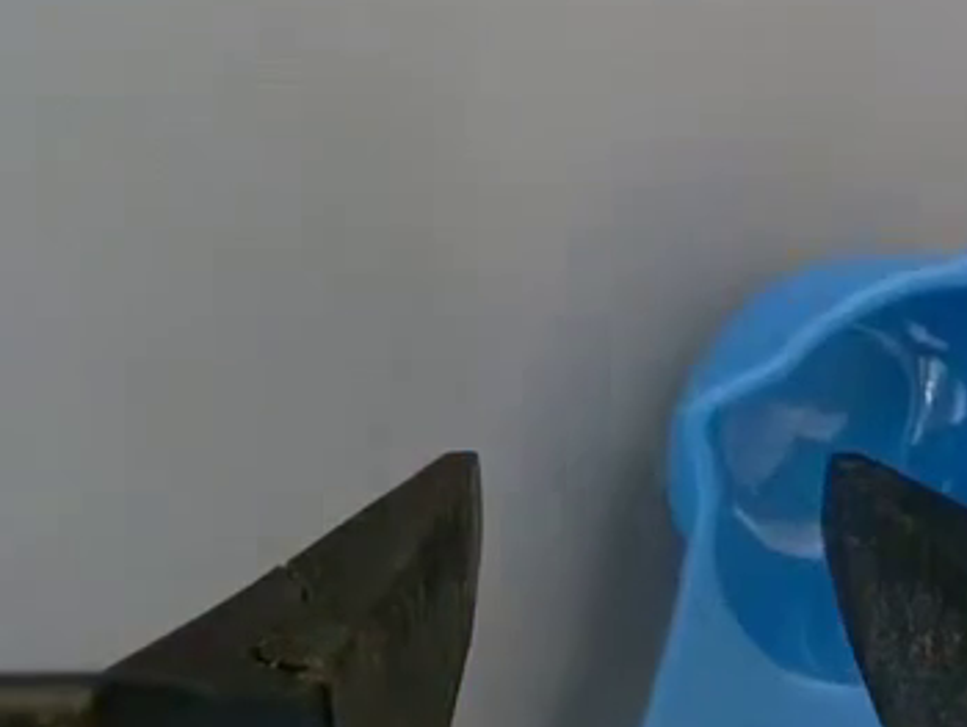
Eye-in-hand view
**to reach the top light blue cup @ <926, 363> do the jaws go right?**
yes

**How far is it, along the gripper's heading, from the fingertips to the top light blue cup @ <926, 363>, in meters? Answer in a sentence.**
Projected onto the approach axis, the distance from the fingertips to the top light blue cup @ <926, 363> comes to 0.04 m.

